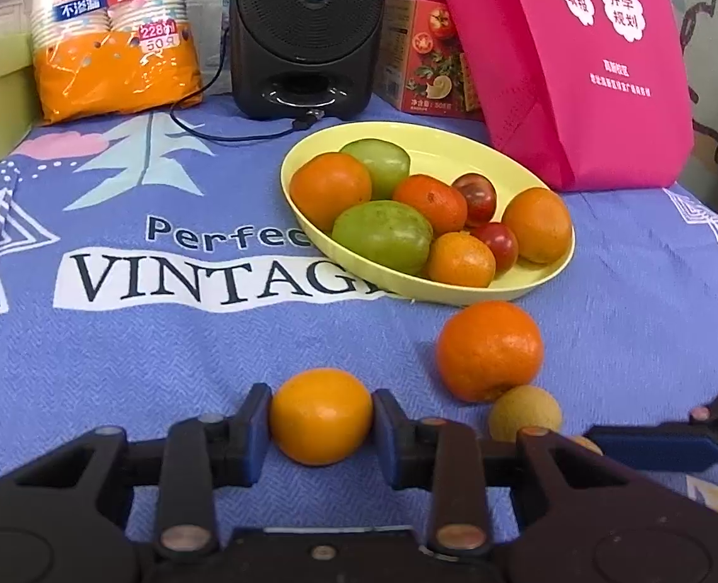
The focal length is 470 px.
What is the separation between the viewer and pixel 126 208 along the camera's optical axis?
0.235m

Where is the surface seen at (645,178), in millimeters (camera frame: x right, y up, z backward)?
(289, 111, -398)

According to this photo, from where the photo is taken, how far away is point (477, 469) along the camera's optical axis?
81mm

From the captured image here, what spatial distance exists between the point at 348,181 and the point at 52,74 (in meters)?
0.273

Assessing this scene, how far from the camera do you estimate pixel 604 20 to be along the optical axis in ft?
1.194

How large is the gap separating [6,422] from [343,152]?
222 millimetres

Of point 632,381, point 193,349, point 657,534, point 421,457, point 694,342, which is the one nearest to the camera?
point 657,534

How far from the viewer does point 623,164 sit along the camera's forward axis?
371mm

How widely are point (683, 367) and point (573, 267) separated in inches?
3.69

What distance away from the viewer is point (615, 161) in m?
0.362

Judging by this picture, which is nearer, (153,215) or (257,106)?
(153,215)

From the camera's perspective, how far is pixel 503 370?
16.0cm

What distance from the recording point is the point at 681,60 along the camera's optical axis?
1.326 ft

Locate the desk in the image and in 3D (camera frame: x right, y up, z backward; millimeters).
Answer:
(63, 364), at (-111, -28, -150)

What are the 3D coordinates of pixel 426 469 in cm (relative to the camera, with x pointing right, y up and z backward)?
(1.6, -4.1, -10.2)

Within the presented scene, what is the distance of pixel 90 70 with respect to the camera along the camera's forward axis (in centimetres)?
30.3

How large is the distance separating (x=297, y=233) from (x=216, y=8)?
0.317 m

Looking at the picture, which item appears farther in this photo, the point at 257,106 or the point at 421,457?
the point at 257,106
